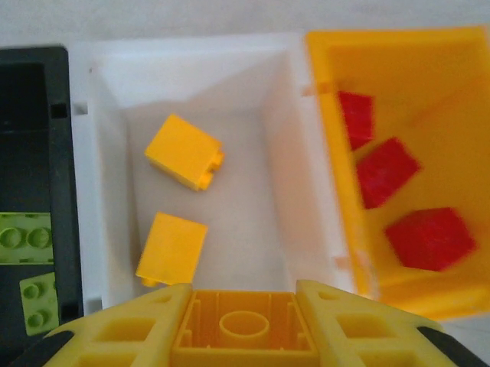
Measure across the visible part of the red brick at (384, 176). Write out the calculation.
Physical span ~ 3.3 cm
Opposite edges: (366, 155), (396, 190)
Span in the image = sqrt((396 - 366)**2 + (190 - 155)**2) = 46 px
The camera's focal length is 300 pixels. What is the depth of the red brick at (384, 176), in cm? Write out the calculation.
Depth = focal length * physical span / span in the image = 300 * 3.3 / 46 = 21.5 cm
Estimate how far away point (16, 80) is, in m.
0.149
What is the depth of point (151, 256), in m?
0.174
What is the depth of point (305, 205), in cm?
16.3
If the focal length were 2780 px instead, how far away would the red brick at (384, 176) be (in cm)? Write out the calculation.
Depth = focal length * physical span / span in the image = 2780 * 3.3 / 46 = 199.4 cm
